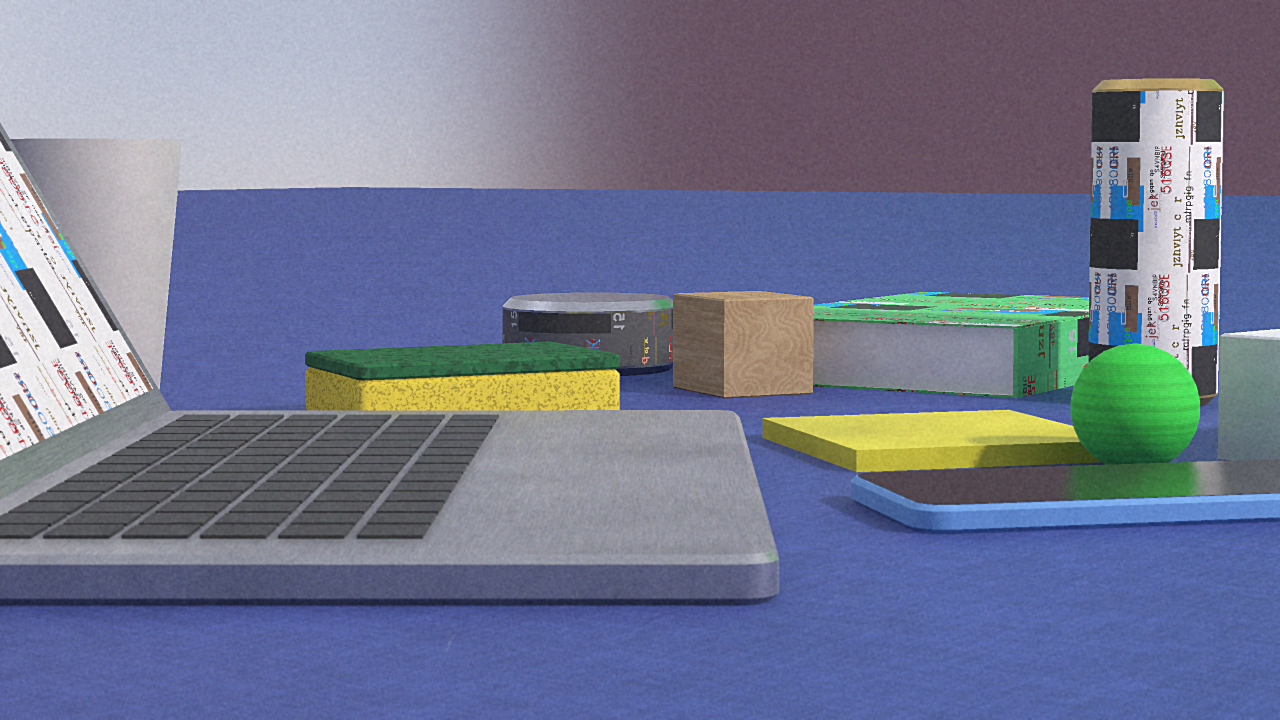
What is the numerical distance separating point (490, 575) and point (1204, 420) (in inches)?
17.91

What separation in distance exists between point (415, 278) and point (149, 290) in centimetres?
103.1

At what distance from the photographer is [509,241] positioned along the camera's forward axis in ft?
9.14

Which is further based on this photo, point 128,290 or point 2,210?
point 128,290

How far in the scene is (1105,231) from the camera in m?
0.97

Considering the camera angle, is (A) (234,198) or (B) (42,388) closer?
(B) (42,388)

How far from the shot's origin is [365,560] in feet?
1.80

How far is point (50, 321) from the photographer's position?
30.39 inches

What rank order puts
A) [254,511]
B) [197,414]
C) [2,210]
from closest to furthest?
1. [254,511]
2. [2,210]
3. [197,414]

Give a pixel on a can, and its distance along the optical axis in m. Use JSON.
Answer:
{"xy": [1157, 220], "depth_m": 0.956}

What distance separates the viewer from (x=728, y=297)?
3.343 ft

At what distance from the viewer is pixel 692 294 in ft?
3.42

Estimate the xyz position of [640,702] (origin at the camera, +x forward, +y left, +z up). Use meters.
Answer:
(0.453, 0.000, -0.066)

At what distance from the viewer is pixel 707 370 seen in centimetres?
102.1

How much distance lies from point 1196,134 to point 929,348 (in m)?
0.15

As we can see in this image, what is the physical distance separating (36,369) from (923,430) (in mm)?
304

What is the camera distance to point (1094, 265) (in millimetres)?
979

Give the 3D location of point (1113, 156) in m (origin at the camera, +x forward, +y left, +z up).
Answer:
(0.964, -0.193, 0.083)
